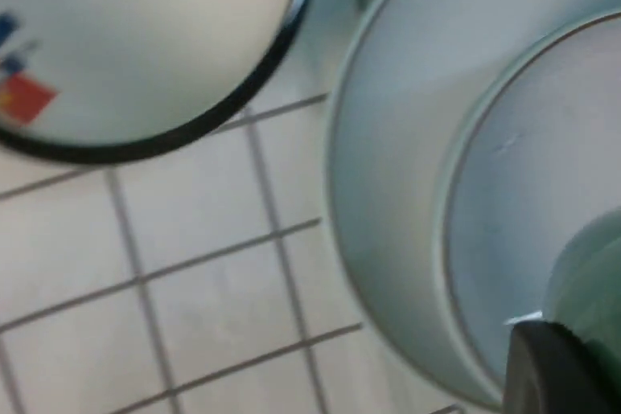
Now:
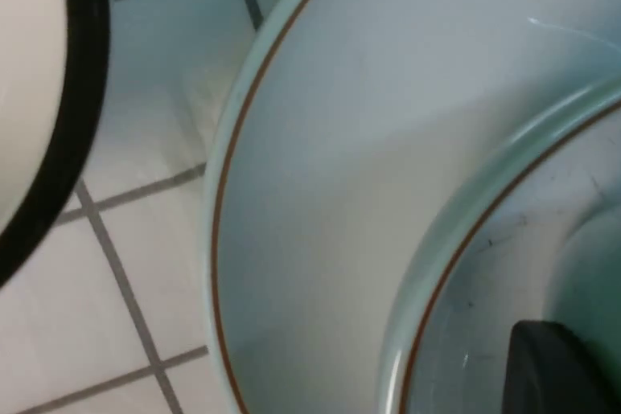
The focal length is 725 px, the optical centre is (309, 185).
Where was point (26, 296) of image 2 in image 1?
[200, 175]
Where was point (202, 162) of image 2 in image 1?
[322, 92]
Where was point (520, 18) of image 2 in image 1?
[528, 17]
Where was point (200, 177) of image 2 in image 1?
[321, 101]
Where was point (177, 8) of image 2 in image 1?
out of view
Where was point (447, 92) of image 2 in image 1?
[481, 60]
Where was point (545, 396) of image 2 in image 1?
on the gripper
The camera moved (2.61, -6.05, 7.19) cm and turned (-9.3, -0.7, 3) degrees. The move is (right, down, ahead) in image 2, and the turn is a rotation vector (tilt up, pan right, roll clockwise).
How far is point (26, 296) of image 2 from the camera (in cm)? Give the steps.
In image 1: (200, 175)
Lens distortion: small
Corrected for the turn = (200, 175) rotated by (9.3, 0.7, -3) degrees = (204, 62)
Shift in y = 62 - 296 = -234 px
Pixels from centre = 62 - 185 = -123 px
Depth = (focal length * move down - pixels from centre * move ahead) / shift = (725 * (-6.05) - (-123) * 7.19) / (-234) = (-4386.25 - (-884.37)) / (-234) = -3501.88 / (-234) = 15.0 cm
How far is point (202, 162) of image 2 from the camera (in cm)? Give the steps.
In image 1: (322, 92)
Lens distortion: small
Corrected for the turn = (322, 92) rotated by (9.3, 0.7, -3) degrees = (323, -32)
Shift in y = -32 - 162 = -194 px
Pixels from centre = -32 - 185 = -217 px
Depth = (focal length * move down - pixels from centre * move ahead) / shift = (725 * (-6.05) - (-217) * 7.19) / (-194) = (-4386.25 - (-1560.23)) / (-194) = -2826.02 / (-194) = 14.6 cm
